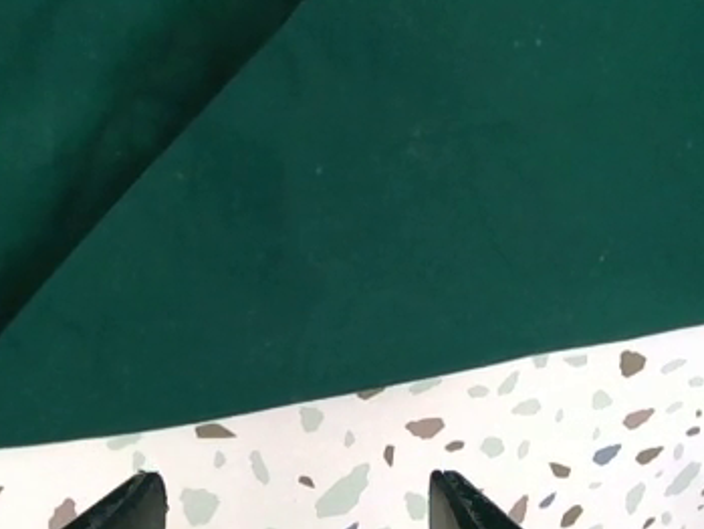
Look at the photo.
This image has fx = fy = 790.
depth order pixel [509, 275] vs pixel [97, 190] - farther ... Pixel [509, 275]
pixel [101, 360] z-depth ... 11.3 inches
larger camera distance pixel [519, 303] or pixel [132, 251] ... Pixel [519, 303]
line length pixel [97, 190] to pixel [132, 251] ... 1.1 inches
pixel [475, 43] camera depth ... 11.1 inches
